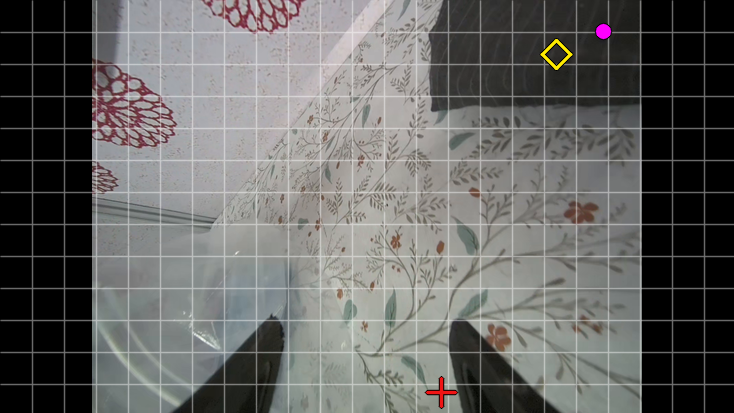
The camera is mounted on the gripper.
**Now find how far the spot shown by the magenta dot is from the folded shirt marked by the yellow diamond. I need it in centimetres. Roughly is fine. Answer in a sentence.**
The vector from the folded shirt marked by the yellow diamond to the spot shown by the magenta dot has a length of 2 cm.

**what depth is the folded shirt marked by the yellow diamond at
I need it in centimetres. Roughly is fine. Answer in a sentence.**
The distance from the camera to the folded shirt marked by the yellow diamond is 14 cm.

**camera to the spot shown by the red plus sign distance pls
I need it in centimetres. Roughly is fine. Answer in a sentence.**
The range from the camera to the spot shown by the red plus sign is 18 cm.

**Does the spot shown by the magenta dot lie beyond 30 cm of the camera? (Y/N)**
N

